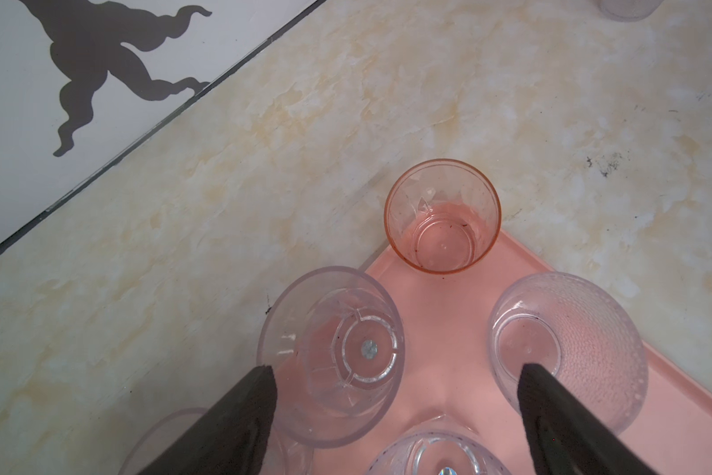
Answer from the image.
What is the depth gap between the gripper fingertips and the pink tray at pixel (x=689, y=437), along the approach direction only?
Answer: 0.045 metres
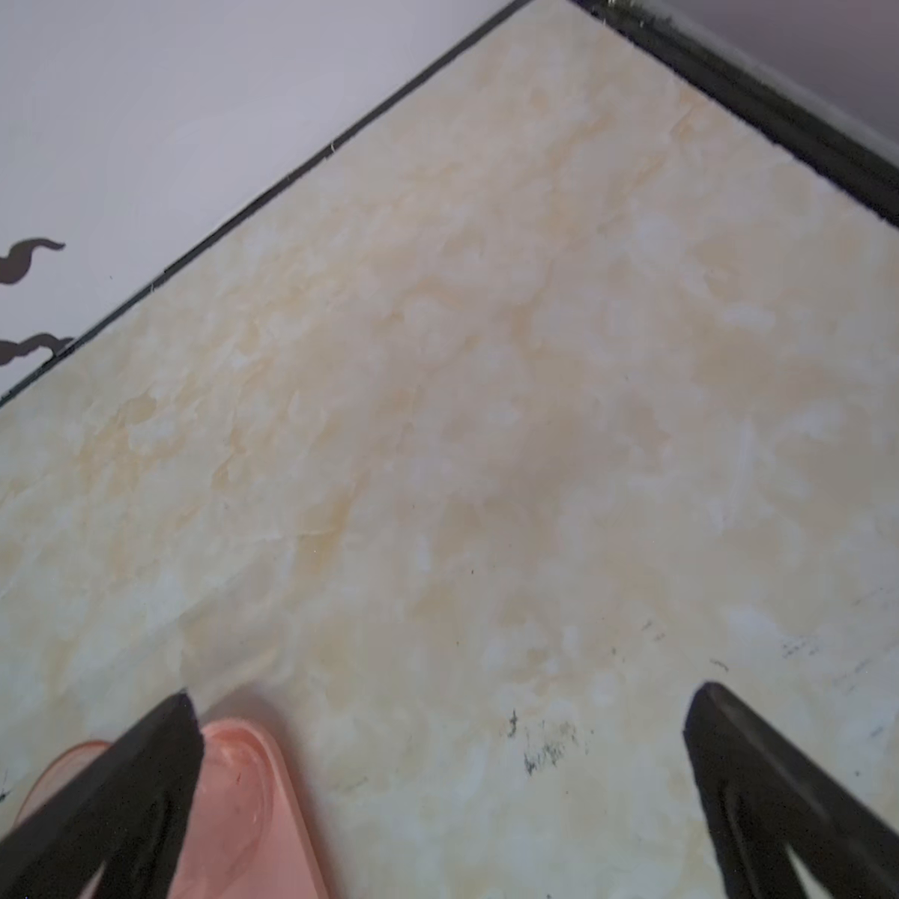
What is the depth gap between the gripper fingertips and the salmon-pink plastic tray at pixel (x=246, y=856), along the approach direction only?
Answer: 0.065 metres
